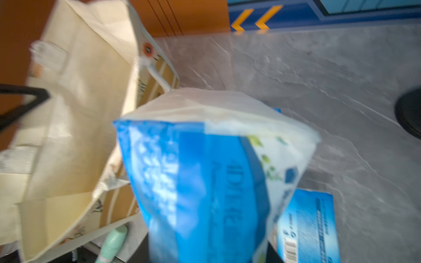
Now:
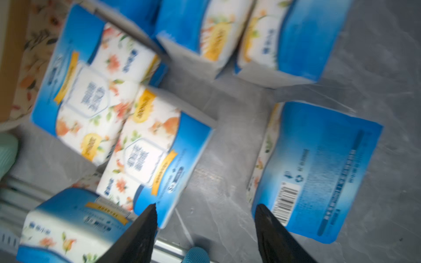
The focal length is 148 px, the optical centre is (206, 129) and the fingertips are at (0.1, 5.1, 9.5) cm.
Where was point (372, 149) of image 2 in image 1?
[331, 209]
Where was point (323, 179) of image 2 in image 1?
[308, 233]
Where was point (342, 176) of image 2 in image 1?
[320, 230]
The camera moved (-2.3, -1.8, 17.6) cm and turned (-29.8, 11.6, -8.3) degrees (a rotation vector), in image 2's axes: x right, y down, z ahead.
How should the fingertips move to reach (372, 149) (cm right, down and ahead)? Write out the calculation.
Same point in image 1: (331, 209)
Lens distortion: small
Corrected for the turn = (331, 209) rotated by (29.8, -11.6, 8.3) degrees = (270, 132)
Shift in x = 270 - 372 = -102 px
Pixels from centre = 270 - 206 = 64 px
Depth = (focal length × move right - pixels from centre × move ahead) / shift = (148 × (-2.3) - 64 × 17.6) / (-102) = (-340.4 - 1126.4) / (-102) = -1466.8 / (-102) = 14.4 cm
Right of the camera = (x - centre x) × depth / focal length = (372 - 206) × 14.4 / 148 = 16.2 cm
Down from the camera = (y - centre y) × depth / focal length = (149 - 129) × 14.4 / 148 = 1.9 cm
Offset = (right, down, depth) - fingertips = (16.2, 1.9, 14.4) - (0.1, 5.1, 9.5) = (16.1, -3.2, 4.9) cm
Between the fingers? no
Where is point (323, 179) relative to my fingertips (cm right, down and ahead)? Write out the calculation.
Same point in image 1: (308, 233)
Lens distortion: small
Corrected for the turn = (308, 233) rotated by (29.8, -11.6, 8.3) degrees = (248, 146)
Shift in x = 248 - 323 = -75 px
Pixels from centre = 248 - 206 = 42 px
Depth = (focal length × move right - pixels from centre × move ahead) / shift = (148 × (-2.3) - 42 × 17.6) / (-75) = (-340.4 - 739.2) / (-75) = -1079.6 / (-75) = 14.4 cm
Right of the camera ≈ 11.4 cm
Down from the camera ≈ 4.6 cm
Offset = (right, down, depth) - fingertips = (11.4, 4.6, 14.4) - (0.1, 5.1, 9.5) = (11.3, -0.5, 4.9) cm
Between the fingers? no
